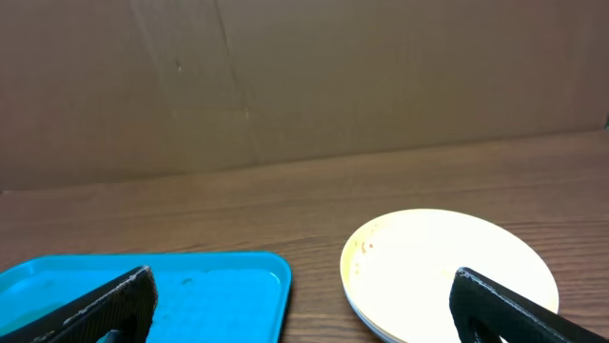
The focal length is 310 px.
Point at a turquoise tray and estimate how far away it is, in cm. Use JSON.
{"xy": [223, 289], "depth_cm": 34.8}
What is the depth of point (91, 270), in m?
0.417
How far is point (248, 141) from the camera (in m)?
0.640
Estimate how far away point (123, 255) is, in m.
0.412
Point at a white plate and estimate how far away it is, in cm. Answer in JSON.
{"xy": [409, 248], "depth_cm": 34.4}
